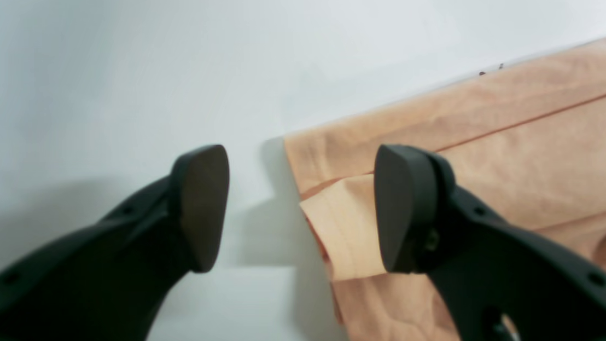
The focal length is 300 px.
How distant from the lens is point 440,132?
7.13 inches

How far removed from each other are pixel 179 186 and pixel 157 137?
0.498 feet

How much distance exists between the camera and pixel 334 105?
19.0cm

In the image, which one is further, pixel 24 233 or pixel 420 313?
pixel 24 233

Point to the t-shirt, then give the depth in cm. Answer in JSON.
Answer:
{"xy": [500, 147], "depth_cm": 17.5}

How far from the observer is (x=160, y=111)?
20.9 centimetres

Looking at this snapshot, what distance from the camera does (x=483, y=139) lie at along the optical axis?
17.7 cm

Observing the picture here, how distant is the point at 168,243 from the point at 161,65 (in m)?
0.166

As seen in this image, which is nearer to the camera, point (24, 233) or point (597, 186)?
point (597, 186)

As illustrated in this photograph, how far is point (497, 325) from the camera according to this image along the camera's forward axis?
0.218 feet

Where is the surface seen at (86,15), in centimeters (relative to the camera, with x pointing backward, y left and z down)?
(-20.9, 14.8, -10.6)

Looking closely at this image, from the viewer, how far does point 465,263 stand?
0.239 feet

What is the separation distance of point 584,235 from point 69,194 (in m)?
0.357

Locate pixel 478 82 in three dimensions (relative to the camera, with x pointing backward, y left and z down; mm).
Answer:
(-175, -104, -52)

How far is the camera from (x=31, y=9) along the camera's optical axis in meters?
0.216

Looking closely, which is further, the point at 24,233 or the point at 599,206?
the point at 24,233

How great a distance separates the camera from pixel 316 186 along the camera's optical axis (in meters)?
0.186
